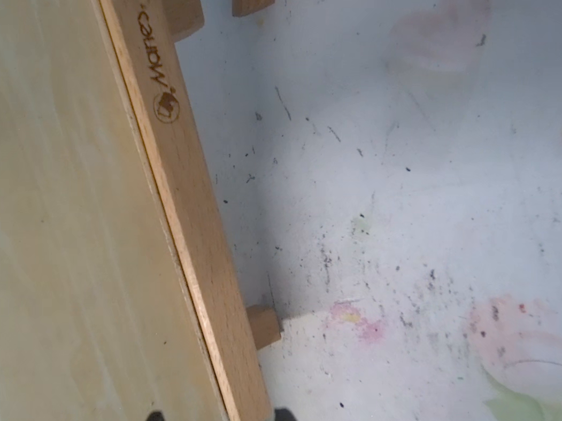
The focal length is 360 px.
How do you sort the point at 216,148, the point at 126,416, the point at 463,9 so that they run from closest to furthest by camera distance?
the point at 126,416
the point at 463,9
the point at 216,148

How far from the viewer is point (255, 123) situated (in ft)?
0.674

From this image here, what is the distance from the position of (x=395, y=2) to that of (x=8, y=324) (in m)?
0.205

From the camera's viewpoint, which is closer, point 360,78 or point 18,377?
point 18,377

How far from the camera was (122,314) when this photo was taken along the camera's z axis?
136 millimetres

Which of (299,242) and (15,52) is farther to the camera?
(299,242)

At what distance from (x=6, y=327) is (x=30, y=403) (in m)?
0.029

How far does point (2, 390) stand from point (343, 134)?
180mm

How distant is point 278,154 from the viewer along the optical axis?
0.203 metres

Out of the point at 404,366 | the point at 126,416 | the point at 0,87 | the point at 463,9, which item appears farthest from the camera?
the point at 404,366

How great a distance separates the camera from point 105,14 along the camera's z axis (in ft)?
0.382

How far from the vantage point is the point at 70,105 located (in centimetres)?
12.0

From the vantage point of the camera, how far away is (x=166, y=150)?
124mm

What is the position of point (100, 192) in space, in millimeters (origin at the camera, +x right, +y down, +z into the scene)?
(-70, -7, 129)

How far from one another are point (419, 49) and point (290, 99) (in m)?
0.061

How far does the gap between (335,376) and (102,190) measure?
15.3cm

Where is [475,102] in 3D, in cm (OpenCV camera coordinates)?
(8.0, -4.3, 17.5)

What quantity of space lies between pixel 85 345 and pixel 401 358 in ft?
0.493

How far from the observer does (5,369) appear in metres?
0.111

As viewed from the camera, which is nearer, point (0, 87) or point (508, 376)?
point (0, 87)

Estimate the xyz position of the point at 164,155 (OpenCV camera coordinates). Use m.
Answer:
(-0.042, -0.018, 0.124)

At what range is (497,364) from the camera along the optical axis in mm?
182

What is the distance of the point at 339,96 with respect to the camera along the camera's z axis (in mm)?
190
